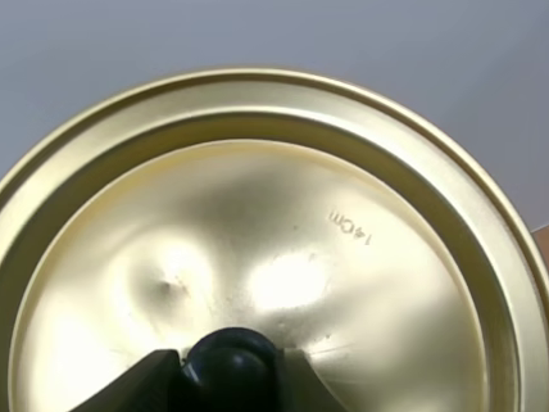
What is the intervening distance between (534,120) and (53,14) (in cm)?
33.2

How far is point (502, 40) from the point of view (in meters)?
0.301

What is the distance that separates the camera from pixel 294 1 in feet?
0.754

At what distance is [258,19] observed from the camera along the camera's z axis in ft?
0.754

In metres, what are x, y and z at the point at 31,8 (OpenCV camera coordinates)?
(-0.096, -0.078, 0.203)

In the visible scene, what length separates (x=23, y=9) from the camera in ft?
0.667

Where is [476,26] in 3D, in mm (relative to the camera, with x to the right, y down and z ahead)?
(113, -100, 284)

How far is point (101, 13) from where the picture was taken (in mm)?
210

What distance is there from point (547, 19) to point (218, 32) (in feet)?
0.673

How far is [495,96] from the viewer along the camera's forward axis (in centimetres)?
33.9

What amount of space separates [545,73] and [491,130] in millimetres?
50

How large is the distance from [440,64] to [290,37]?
0.341 feet

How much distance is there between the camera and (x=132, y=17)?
21.4 centimetres

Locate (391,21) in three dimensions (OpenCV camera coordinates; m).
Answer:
(0.059, -0.093, 0.258)

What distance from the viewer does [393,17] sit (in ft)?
0.844

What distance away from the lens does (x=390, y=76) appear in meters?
0.287
